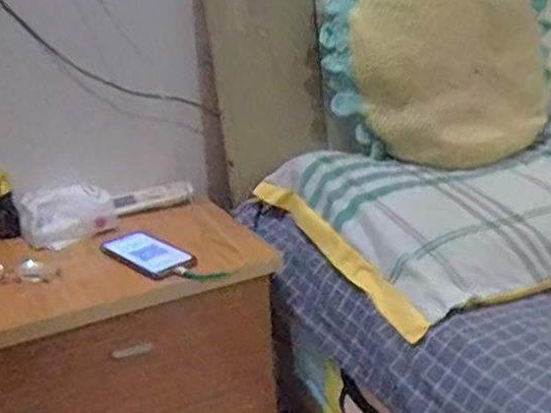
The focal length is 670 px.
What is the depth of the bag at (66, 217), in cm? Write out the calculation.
Opposite edges: (20, 225), (115, 208)
Actual size ≈ 14.2 cm
Size in the image = sqrt((115 - 20)^2 + (225 - 208)^2) = 97 px
Distance = focal length * actual size / size in the image = 670 * 14.2 / 97 = 98.1 cm
